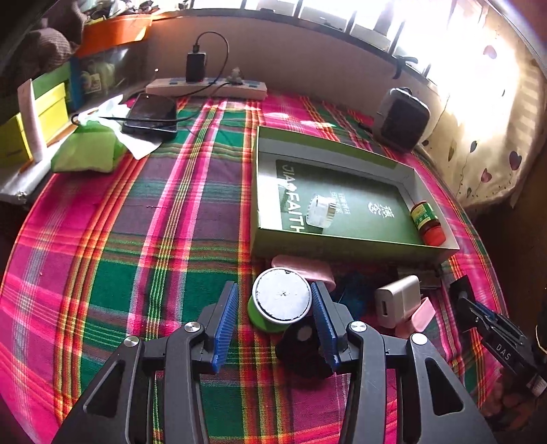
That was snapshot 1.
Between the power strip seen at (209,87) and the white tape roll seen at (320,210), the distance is 35.5cm.
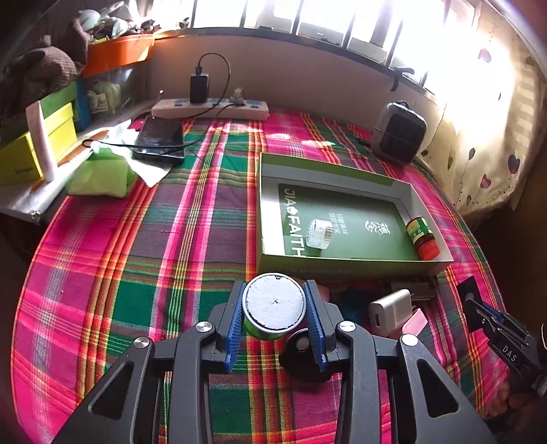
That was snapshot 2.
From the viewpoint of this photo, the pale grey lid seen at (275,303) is 10.6cm away.
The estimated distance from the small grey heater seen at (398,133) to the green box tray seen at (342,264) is 37.8cm.
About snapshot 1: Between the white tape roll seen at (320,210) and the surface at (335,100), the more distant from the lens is the surface at (335,100).
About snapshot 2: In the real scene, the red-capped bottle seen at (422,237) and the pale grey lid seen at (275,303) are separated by 22.6cm, point to point.
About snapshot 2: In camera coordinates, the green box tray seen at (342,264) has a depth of 16.5cm.
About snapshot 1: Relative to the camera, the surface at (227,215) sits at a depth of 17.7cm.
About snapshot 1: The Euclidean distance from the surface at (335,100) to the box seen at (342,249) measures 52.9cm.
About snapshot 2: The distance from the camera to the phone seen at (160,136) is 26.6cm.
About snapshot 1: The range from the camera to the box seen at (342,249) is 15.2cm.
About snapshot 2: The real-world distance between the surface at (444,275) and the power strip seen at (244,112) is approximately 46.5cm.
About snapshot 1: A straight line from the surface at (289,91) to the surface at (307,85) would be 5.4cm long.
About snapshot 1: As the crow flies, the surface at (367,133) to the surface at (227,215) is 39.9cm.
